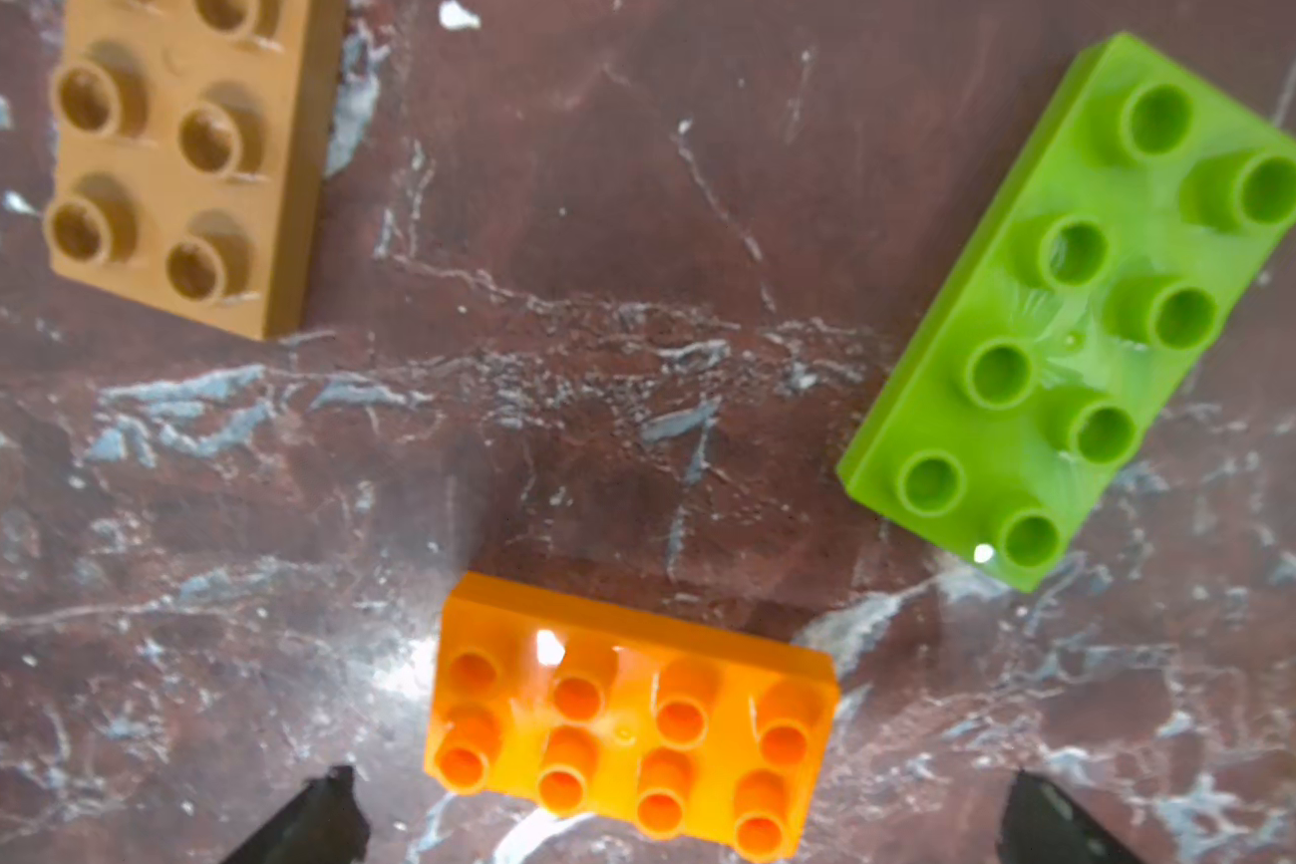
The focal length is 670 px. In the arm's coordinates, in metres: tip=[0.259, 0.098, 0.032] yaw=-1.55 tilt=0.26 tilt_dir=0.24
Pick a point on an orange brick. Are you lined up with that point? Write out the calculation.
Orange brick: pixel (607, 710)
Where the gripper would land: (680, 787)
Offset right in the image ≈ -0.011 m
Offset up in the image ≈ 0.010 m
Image right, in the arm's axes = (cos(yaw), sin(yaw)) = (cos(-1.55), sin(-1.55)) = (0.021, -1.000)
Image up, in the arm's axes = (-sin(yaw), cos(yaw)) = (1.000, 0.021)
Move = offset right · image right + offset up · image up = -0.011 · (0.021, -1.000) + 0.010 · (1.000, 0.021) = (0.010, 0.011) m
Goal = tip + move = (0.259, 0.098) + (0.010, 0.011) = (0.269, 0.109) m
Length of the move = √(0.010² + 0.011²) = 0.015 m
Lined up (within 0.02 m)? 0.015 < 0.02, so yes
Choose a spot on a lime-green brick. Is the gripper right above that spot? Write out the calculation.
Lime-green brick: pixel (1152, 195)
Where the gripper would land: (680, 787)
Offset right in the image ≈ 0.059 m
Offset up in the image ≈ 0.079 m
Image right, in the arm's axes = (cos(yaw), sin(yaw)) = (cos(-1.55), sin(-1.55)) = (0.021, -1.000)
Image up, in the arm's axes = (-sin(yaw), cos(yaw)) = (1.000, 0.021)
Move = offset right · image right + offset up · image up = 0.059 · (0.021, -1.000) + 0.079 · (1.000, 0.021) = (0.080, -0.057) m
Goal = tip + move = (0.259, 0.098) + (0.080, -0.057) = (0.339, 0.041) m
Length of the move = √(0.080² + (-0.057)²) = 0.098 m
Lined up (within 0.02 m)? 0.098 ≥ 0.02, so no
